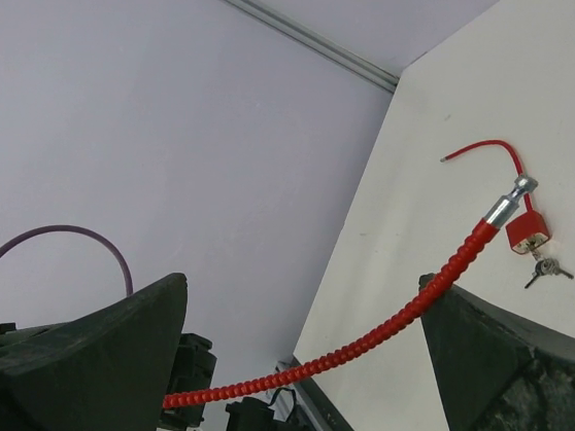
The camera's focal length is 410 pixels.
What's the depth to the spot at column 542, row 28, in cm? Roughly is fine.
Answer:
Approximately 51 centimeters
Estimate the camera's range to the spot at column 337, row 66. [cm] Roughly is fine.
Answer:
Approximately 97 centimeters
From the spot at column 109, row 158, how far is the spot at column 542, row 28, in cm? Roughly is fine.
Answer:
Approximately 79 centimeters
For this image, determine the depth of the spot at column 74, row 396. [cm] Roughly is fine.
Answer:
Approximately 8 centimeters
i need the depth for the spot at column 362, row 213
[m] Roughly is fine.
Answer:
Approximately 0.82 meters
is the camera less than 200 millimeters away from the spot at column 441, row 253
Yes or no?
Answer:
No
